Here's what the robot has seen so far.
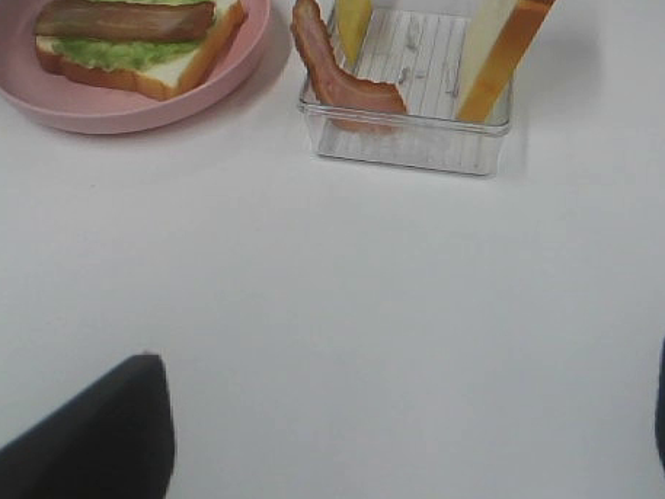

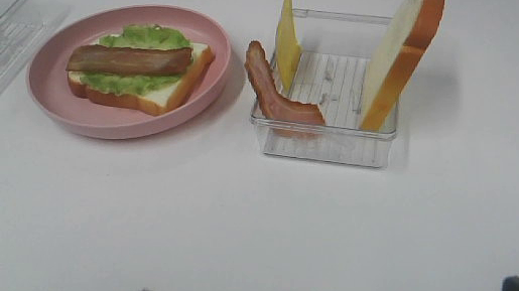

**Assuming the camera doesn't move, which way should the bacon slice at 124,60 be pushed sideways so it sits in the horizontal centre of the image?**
Right.

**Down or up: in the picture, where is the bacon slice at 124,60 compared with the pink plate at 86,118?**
Up.

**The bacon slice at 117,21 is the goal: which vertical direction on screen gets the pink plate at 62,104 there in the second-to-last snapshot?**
Up.

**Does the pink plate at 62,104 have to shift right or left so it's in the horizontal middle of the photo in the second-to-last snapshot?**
Right.

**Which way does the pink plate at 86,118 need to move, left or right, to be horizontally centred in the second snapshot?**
Right.

